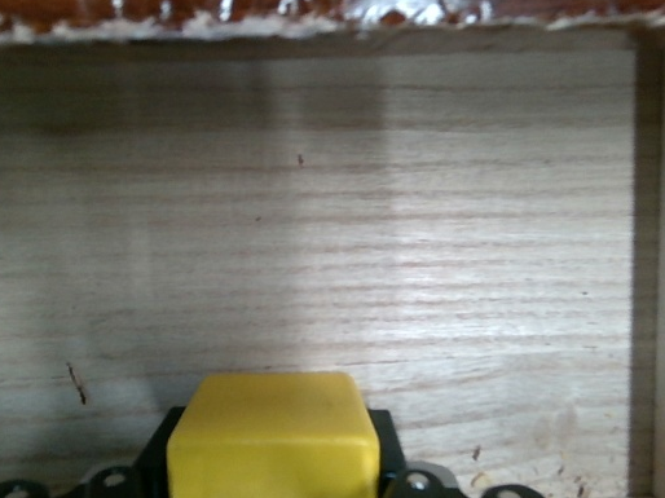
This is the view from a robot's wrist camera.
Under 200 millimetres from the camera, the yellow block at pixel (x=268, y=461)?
Yes
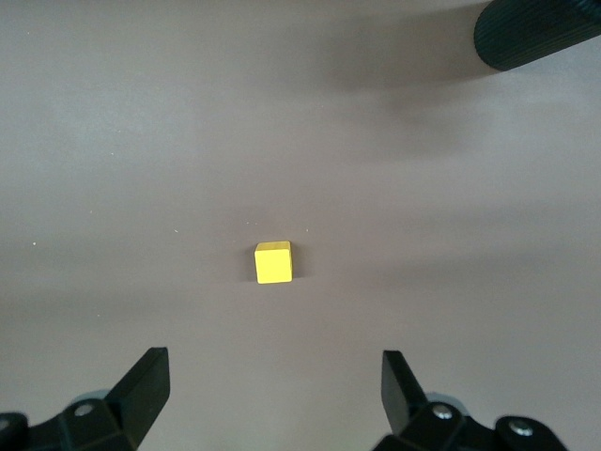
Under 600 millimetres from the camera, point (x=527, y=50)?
Yes
